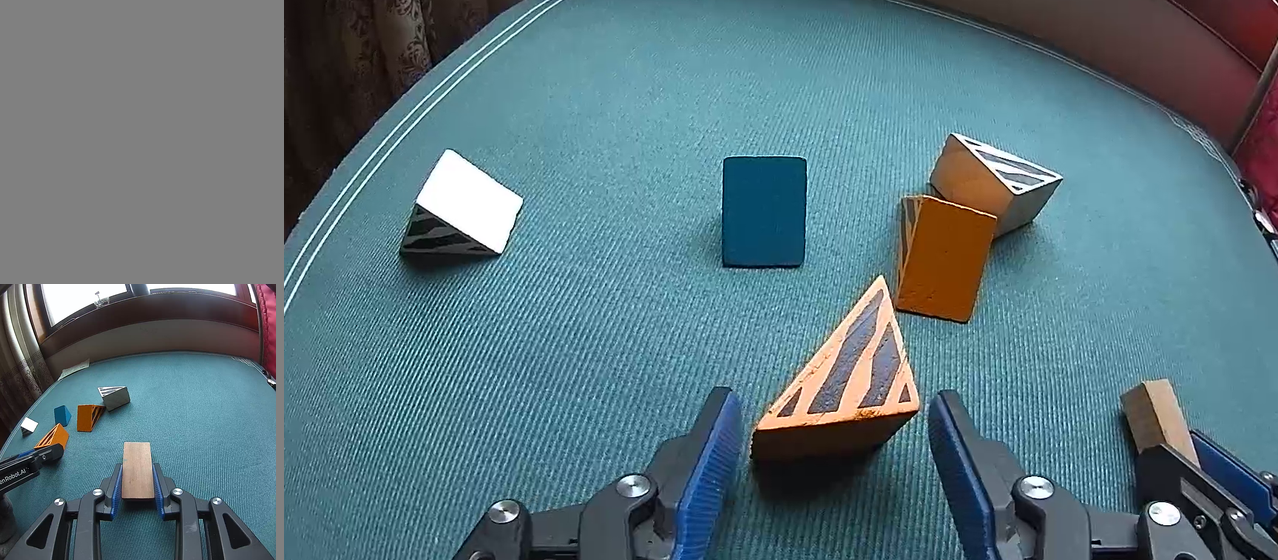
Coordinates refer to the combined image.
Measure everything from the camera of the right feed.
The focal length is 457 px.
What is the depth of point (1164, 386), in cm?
14.3
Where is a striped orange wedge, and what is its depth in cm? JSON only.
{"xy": [842, 381], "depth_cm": 10.9}
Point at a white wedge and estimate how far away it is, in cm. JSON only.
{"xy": [461, 207], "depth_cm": 12.7}
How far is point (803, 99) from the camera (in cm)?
23.3
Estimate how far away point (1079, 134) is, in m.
0.288
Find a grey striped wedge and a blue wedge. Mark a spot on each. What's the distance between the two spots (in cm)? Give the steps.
Grey striped wedge: pixel (995, 181), depth ~ 17.5 cm
Blue wedge: pixel (764, 210), depth ~ 15.7 cm
Gap in the image plane ~ 9.1 cm
Depth gap = 17.5 - 15.7 = 1.8 cm
Total distance = sqrt(gap in the image plane**2 + depth gap**2) = sqrt(9.1**2 + 1.8**2) = 9.3 cm
